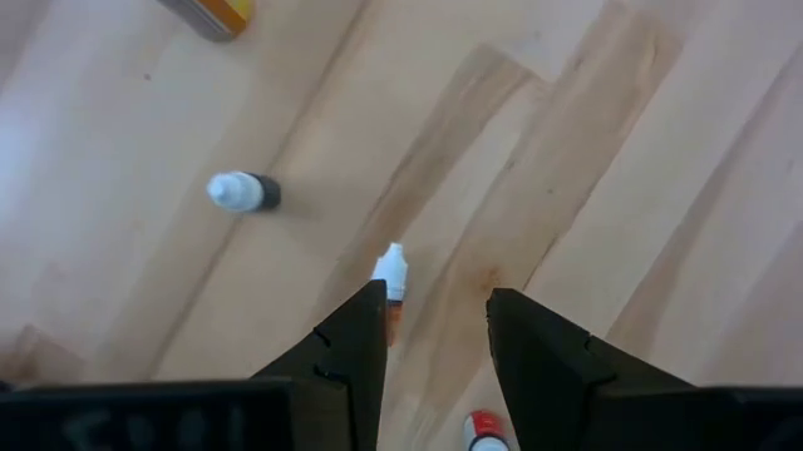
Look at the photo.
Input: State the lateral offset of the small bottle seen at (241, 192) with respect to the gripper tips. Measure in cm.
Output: left: 7.8
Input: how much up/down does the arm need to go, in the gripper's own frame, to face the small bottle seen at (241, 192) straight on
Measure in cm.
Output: up: 1.3
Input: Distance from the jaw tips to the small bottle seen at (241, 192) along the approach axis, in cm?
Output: 6.6
